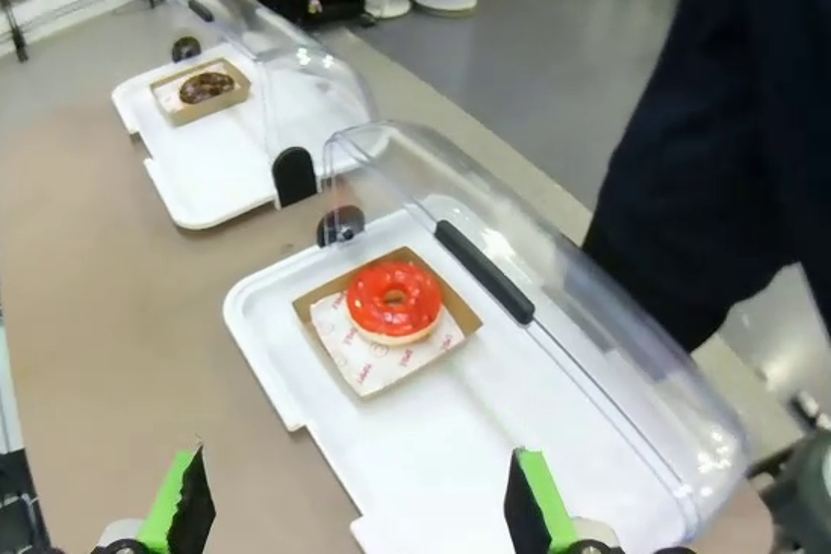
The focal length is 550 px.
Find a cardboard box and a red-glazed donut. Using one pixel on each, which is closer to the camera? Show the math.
Cardboard box: pixel (180, 114), depth ≈ 78.0 cm
Red-glazed donut: pixel (392, 295), depth ≈ 53.8 cm
Depths: 53.8 < 78.0
Closer to the camera: red-glazed donut
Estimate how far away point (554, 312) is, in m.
0.315
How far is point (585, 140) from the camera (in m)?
2.208
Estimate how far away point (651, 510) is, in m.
0.412
